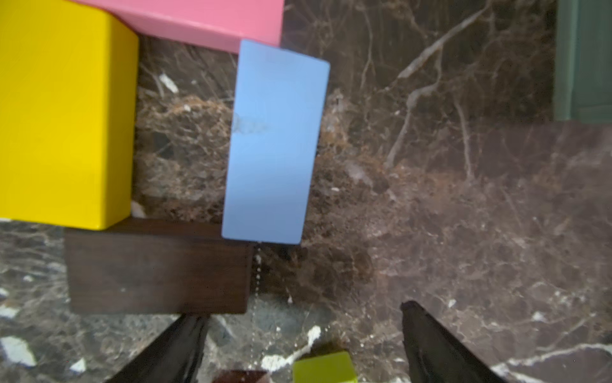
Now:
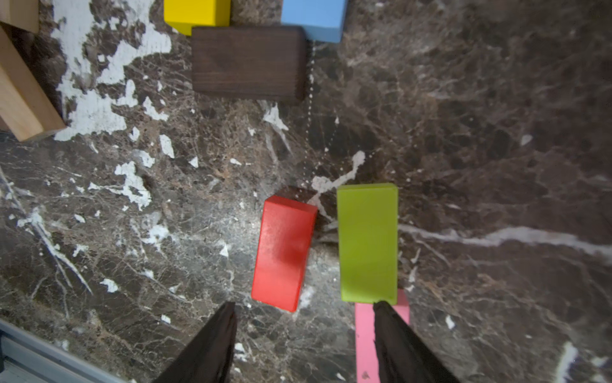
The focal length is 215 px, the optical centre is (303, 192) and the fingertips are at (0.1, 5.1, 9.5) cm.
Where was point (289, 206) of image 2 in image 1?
out of view
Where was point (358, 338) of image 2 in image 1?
out of view
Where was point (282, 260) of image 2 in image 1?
out of view
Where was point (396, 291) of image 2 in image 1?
out of view
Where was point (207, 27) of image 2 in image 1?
[94, 231]
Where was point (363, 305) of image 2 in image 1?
out of view
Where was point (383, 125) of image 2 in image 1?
[339, 300]
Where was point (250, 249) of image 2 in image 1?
out of view
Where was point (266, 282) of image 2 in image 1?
out of view
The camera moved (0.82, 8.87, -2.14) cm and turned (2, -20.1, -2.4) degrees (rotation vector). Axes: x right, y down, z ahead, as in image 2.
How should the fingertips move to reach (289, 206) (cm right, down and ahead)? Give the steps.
Same point in image 1: out of view, so can't triangulate
Depth ≈ 11.8 cm
Right of the camera = (x - centre x) · depth / focal length = (289 - 303) · 11.8 / 215 = -0.8 cm
Down from the camera = (y - centre y) · depth / focal length = (206 - 192) · 11.8 / 215 = 0.8 cm
Offset = (right, down, depth) - fingertips = (-0.8, 0.8, 11.8) - (0.1, 5.1, 9.5) = (-0.9, -4.3, 2.3) cm
Between the fingers? no
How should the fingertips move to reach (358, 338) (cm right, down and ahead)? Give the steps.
Same point in image 1: out of view, so can't triangulate
Depth ≈ 12.6 cm
Right of the camera ≈ 3.2 cm
Down from the camera ≈ 8.0 cm
Offset = (right, down, depth) - fingertips = (3.2, 8.0, 12.6) - (0.1, 5.1, 9.5) = (3.1, 2.9, 3.1) cm
Between the fingers? no
